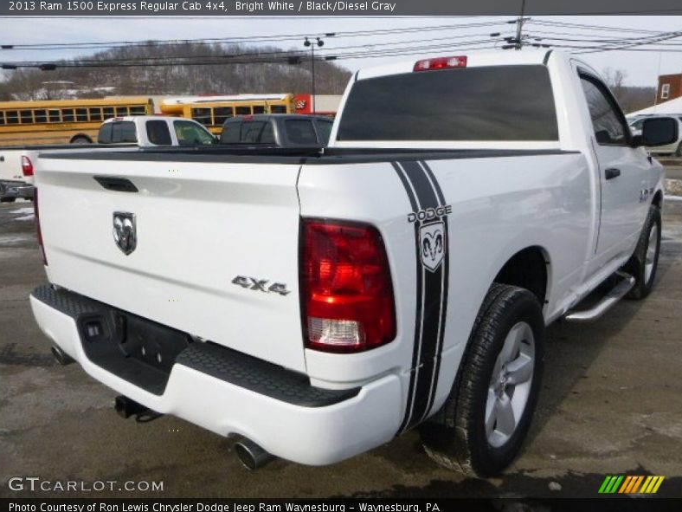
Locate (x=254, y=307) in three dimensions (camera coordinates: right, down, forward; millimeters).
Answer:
(-287, 170, 1841)

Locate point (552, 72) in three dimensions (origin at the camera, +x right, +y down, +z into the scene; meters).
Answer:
(1.26, -1.09, 3.29)

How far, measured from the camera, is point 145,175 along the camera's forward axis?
209 centimetres

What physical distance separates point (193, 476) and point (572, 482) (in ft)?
5.78

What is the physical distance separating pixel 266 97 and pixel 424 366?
94.3ft

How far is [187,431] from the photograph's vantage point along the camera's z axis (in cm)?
298

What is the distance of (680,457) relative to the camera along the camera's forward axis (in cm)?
270

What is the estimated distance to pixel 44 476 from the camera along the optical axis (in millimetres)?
2617

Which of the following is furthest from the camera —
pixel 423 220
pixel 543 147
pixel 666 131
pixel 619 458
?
pixel 666 131

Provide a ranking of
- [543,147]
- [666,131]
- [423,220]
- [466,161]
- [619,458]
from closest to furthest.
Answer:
[423,220]
[466,161]
[619,458]
[543,147]
[666,131]

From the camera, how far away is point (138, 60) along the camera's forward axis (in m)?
43.5

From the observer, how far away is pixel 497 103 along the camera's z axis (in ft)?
11.5

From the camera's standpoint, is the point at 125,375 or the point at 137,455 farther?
the point at 137,455

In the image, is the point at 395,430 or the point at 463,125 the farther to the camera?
the point at 463,125

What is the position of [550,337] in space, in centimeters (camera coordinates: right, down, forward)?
(165, 64, 434)

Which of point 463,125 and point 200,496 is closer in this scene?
point 200,496

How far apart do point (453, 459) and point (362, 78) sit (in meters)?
2.91

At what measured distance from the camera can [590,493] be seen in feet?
8.07

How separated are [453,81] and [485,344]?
2.09 metres

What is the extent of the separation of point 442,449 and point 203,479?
112cm

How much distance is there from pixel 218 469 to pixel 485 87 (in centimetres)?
274

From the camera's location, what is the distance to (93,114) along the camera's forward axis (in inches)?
1167

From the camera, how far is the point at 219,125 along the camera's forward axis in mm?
29750
